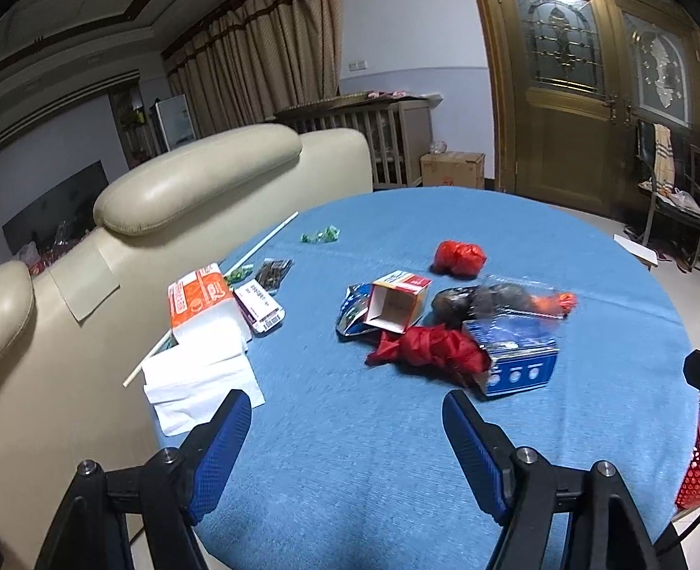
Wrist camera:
Operator: depth check: the spot at pixel (179,438) beyond the spot at pixel (414,513)? (Y/N)
Robot: Y
Operator: depth check: the spot at pixel (433,525) beyond the spot at pixel (508,76)? (Y/N)
Robot: N
Operator: depth check: the spot at pixel (214,97) beyond the spot at pixel (399,177)? (Y/N)
Robot: Y
Operator: Camera distance of the spot at pixel (308,111)? Reply in plain English.
Robot: From the viewpoint of this photo, the spot at pixel (308,111) is 205 cm away.
Operator: What distance separates the spot at pixel (433,525) from the spot at pixel (399,177)? Reply in plain English.
Robot: The vector from the spot at pixel (433,525) to the spot at pixel (399,177) has a length of 220 cm.
